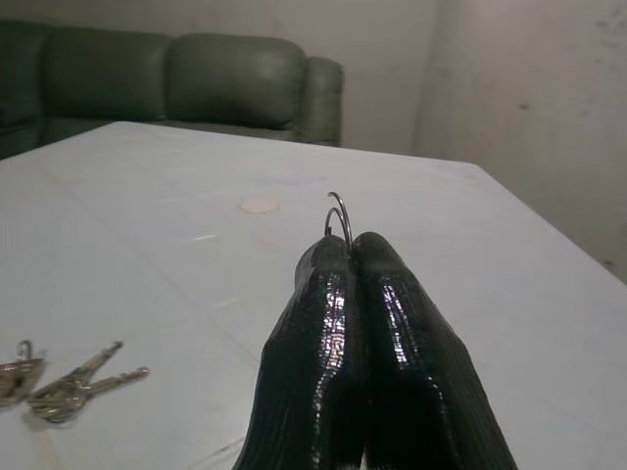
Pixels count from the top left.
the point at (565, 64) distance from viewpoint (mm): 767
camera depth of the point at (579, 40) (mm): 752
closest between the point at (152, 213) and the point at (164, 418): point at (164, 418)
